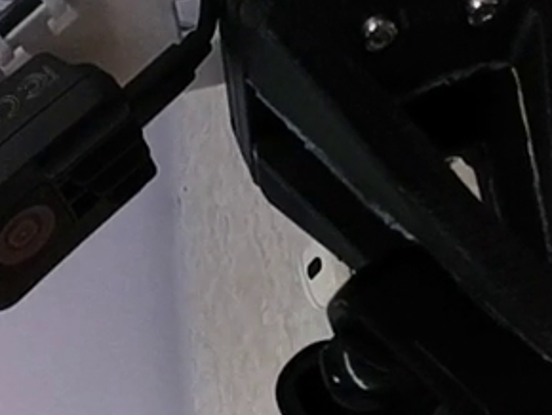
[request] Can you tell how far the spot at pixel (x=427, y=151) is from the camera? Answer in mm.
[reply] Depth: 108 mm.
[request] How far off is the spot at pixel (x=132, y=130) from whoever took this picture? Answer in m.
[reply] About 0.129 m.
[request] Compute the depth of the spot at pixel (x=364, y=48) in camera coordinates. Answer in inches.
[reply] Roughly 4.5 in from the viewpoint.
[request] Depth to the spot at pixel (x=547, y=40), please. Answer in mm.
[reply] It's 115 mm away.
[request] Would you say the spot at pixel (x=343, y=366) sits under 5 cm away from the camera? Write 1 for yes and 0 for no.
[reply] 0
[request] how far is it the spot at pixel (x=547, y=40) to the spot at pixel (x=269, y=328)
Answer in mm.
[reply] Around 505 mm.
